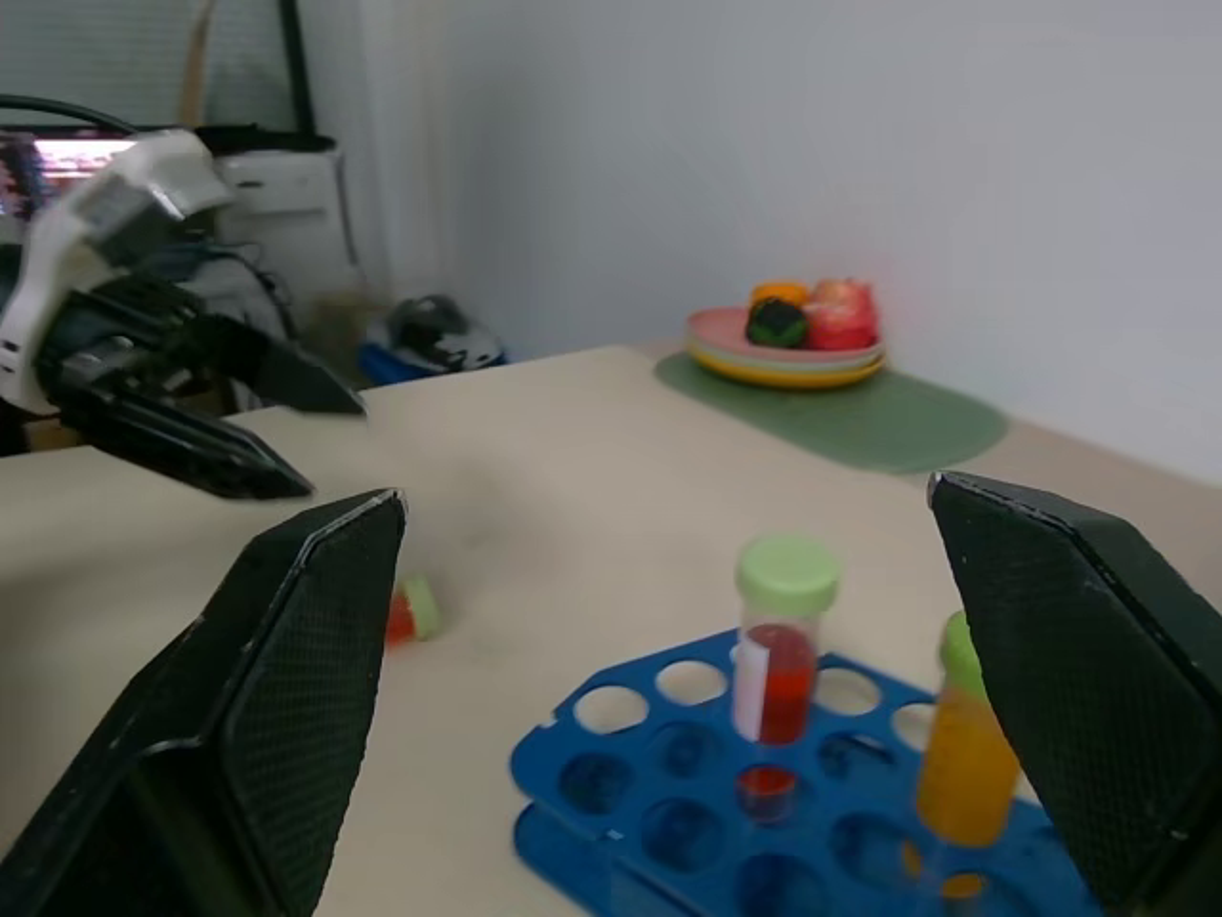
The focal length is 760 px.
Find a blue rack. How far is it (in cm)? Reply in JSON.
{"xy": [634, 826], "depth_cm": 24.4}
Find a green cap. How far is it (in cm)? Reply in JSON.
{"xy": [787, 572], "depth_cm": 25.0}
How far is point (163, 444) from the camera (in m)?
0.28
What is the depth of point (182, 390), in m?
0.30
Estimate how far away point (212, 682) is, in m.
0.06
